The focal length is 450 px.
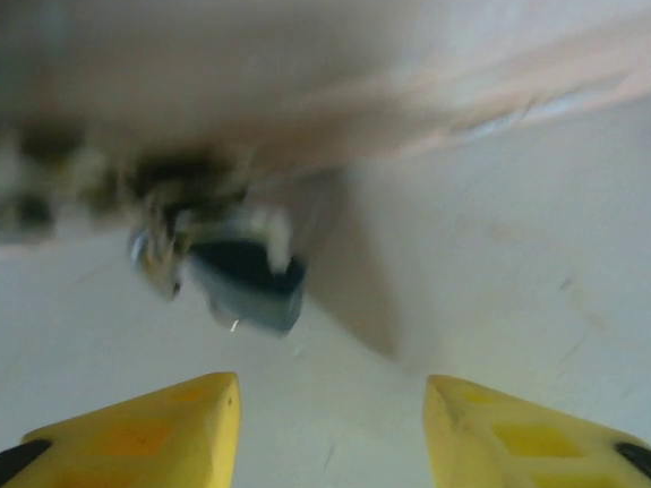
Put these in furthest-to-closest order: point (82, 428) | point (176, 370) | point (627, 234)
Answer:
point (176, 370) → point (627, 234) → point (82, 428)

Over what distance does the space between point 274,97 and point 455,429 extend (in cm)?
7.8

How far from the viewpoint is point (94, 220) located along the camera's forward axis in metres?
0.122

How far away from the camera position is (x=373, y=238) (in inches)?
4.01

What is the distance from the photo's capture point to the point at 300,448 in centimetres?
11.2

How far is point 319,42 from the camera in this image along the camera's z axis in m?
0.099

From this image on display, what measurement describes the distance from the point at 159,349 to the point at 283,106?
0.072 m

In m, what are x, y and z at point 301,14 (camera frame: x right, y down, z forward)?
(-0.005, -0.051, 0.098)

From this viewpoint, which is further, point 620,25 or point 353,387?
point 353,387

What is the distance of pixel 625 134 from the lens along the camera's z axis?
8.6 cm

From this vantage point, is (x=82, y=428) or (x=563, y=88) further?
(x=563, y=88)

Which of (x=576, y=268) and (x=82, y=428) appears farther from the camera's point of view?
(x=576, y=268)

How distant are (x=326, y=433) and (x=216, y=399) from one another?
0.134 feet

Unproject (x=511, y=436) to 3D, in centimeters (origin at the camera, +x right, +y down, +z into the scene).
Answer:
(2.9, 3.0, 6.9)

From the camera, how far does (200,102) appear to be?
0.104 m

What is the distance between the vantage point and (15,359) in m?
0.136

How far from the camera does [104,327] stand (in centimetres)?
12.5

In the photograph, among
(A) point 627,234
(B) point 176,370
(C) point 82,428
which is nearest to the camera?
(C) point 82,428

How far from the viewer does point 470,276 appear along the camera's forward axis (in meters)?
0.097

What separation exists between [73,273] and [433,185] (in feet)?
0.337

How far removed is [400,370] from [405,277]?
22mm

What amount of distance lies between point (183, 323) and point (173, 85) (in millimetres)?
60

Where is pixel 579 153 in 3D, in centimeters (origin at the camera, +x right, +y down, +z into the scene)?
(5.1, -1.8, 8.8)
